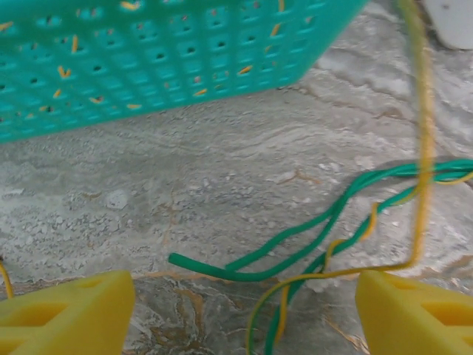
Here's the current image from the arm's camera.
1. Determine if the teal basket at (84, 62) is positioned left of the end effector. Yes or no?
yes
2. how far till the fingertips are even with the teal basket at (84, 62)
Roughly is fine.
approx. 1 in
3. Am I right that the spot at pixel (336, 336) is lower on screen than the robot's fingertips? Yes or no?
yes
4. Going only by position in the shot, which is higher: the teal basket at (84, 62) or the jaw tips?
the teal basket at (84, 62)
